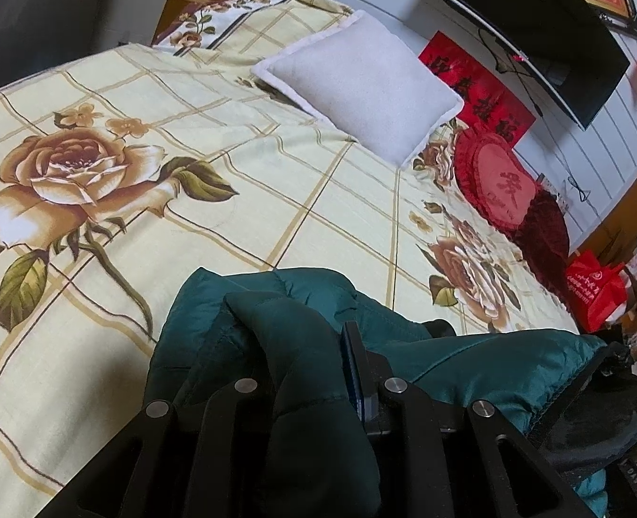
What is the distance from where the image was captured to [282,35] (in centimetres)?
55.9

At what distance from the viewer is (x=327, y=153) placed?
41.3 centimetres

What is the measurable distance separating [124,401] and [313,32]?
79.4 cm

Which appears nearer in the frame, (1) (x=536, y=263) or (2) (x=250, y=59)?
(2) (x=250, y=59)

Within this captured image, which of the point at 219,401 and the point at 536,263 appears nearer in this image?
the point at 219,401

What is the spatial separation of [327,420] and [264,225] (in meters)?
0.192

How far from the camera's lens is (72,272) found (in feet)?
0.412

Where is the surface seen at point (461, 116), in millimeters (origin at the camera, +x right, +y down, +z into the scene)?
(495, -495, 838)

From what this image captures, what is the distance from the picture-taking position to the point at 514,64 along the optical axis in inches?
26.14

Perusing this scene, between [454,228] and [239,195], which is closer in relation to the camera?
[239,195]

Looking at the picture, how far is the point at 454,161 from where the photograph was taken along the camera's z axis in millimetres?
844

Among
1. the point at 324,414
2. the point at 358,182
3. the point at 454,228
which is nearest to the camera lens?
the point at 324,414

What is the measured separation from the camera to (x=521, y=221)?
2.793ft

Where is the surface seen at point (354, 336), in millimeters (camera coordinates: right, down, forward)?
(14, 29, 107)

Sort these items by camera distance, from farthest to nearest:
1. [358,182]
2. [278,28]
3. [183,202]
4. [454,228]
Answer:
[278,28], [454,228], [358,182], [183,202]

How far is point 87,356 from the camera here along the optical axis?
10.5 cm

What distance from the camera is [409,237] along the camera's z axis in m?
0.361

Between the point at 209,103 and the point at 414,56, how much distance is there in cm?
56.6

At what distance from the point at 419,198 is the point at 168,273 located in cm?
43.3

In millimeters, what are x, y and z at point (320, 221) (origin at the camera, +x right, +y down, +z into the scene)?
(2, -37, 284)

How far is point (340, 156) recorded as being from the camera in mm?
433

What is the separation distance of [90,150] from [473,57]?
1062 mm

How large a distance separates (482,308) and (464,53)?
0.878 m
